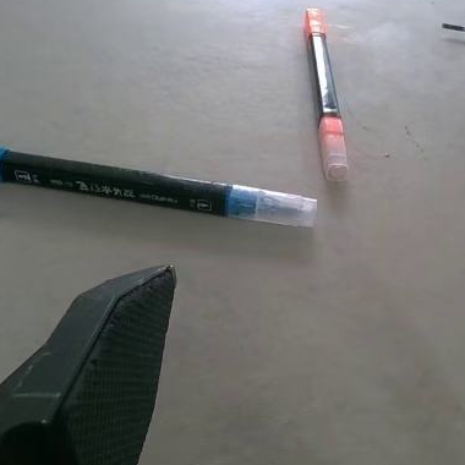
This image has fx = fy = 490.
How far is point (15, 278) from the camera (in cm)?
14.2
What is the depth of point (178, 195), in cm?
16.9
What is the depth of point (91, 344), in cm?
6.6
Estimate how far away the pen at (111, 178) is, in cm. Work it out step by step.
Physical size ≈ 1.1 cm
Edge pixels: (108, 197), (113, 166)
Apparent size = √((113 − 108)² + (197 − 166)²) = 31 px
Distance from the camera = focal length × physical size ÷ apparent size = 490 × 1.1 ÷ 31 = 17.4 cm
